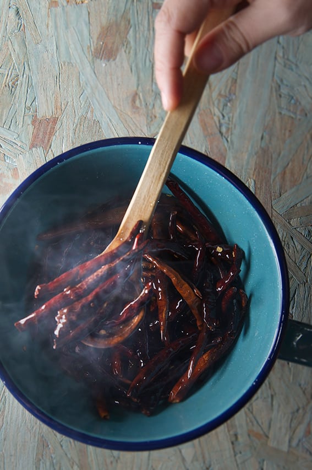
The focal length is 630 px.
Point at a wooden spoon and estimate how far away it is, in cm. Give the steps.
Pixel: (168, 142)
Edge pixels: (110, 249), (222, 10)
Span in pixels = sqrt((222 - 110)**2 + (249 - 10)**2) = 264 px
Real span ~ 17.0 cm
Distance from the camera = focal length * real span / span in pixels = 630 * 17.0 / 264 = 40.6 cm
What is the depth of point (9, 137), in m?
0.541
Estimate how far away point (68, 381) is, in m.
0.445
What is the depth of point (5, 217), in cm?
43.2
